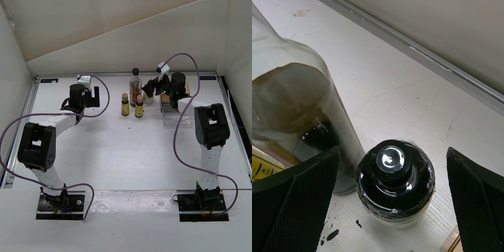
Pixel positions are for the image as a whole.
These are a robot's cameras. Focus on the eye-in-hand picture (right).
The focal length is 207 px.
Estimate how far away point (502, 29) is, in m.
0.268
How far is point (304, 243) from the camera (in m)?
0.097
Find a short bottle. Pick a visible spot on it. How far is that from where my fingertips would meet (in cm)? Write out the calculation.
Where the fingertips would meet: pixel (391, 152), depth ~ 14.9 cm
Short bottle: pixel (396, 183), depth ~ 12.8 cm
Forward = object depth - fingertip depth = 12.8 - 14.9 = -2.1 cm
Right of the fingertips ~ 0.3 cm
Down from the fingertips ~ 1.8 cm
Distance = sqrt(forward**2 + right**2 + down**2) = sqrt((-2.1)**2 + 0.3**2 + 1.8**2) = 2.8 cm
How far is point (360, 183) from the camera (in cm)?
14.4
